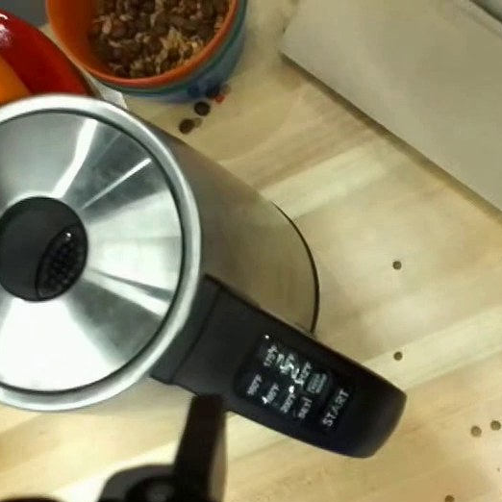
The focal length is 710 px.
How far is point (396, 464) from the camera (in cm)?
46.2
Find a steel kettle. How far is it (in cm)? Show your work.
Location: (110, 267)
Edges: (131, 387), (167, 136)
Apparent size = √((167 - 131)² + (387 - 136)²) = 254 px
Physical size ≈ 9.1 cm
Depth = focal length × physical size / apparent size = 710 × 9.1 / 254 = 25.4 cm
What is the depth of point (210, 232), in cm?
26.2
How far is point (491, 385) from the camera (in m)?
0.457
